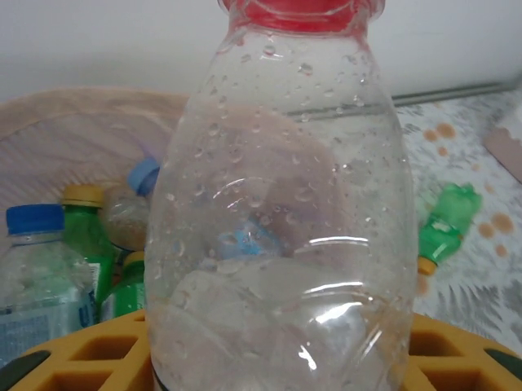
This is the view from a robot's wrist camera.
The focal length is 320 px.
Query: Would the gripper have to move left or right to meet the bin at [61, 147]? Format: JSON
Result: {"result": "left"}
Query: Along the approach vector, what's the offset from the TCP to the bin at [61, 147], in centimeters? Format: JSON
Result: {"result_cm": 16.2}
